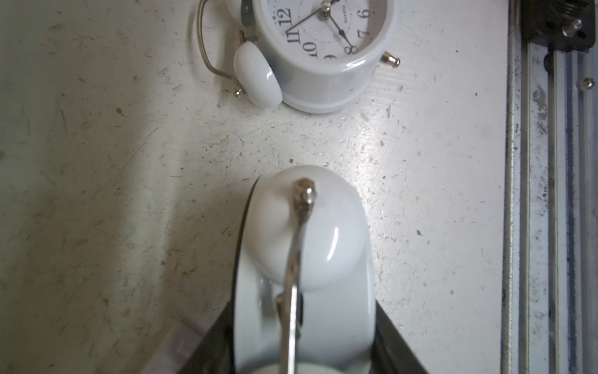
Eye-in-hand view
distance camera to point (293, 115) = 15.9 cm
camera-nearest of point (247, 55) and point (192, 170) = point (247, 55)
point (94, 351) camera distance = 13.4 cm
